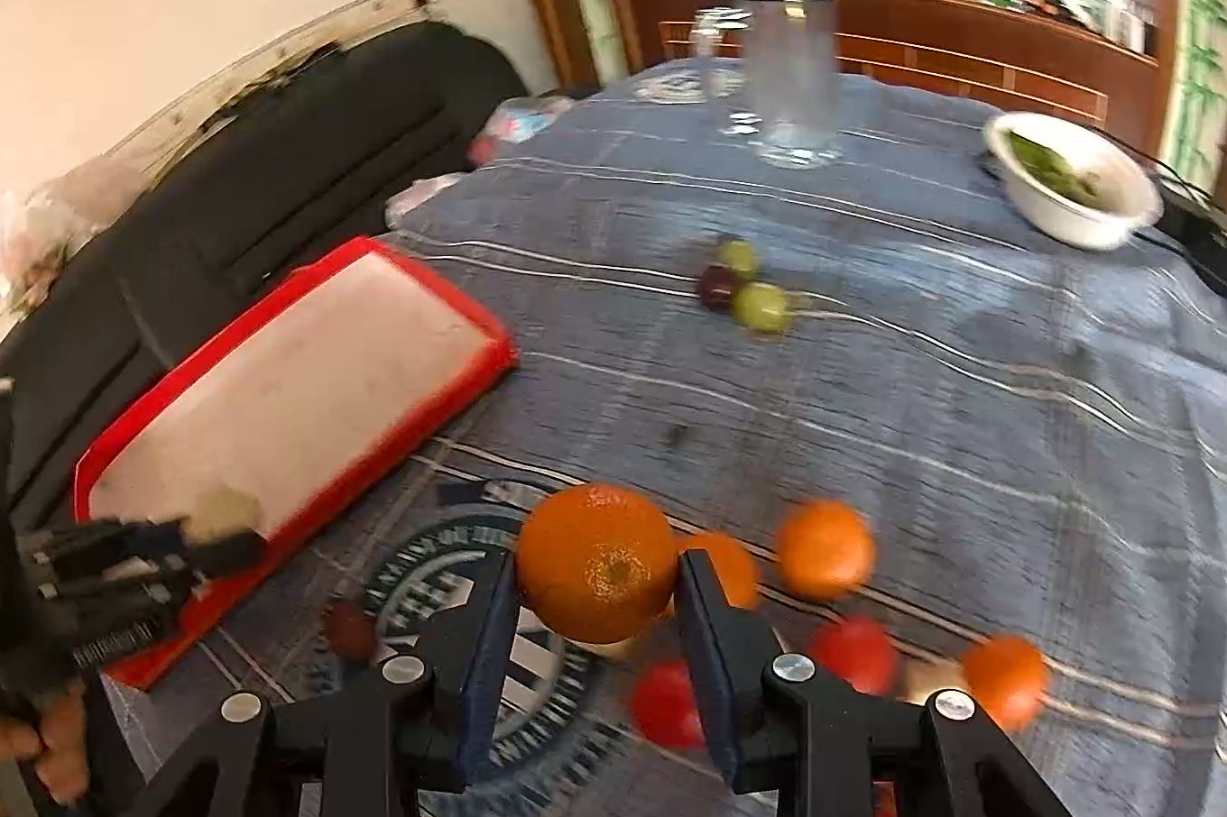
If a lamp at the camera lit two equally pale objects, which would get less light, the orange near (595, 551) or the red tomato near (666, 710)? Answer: the red tomato
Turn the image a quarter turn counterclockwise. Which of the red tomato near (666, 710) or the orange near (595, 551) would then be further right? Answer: the red tomato
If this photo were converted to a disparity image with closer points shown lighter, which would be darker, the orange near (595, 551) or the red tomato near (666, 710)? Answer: the red tomato
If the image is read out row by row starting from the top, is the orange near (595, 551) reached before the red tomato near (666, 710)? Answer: yes
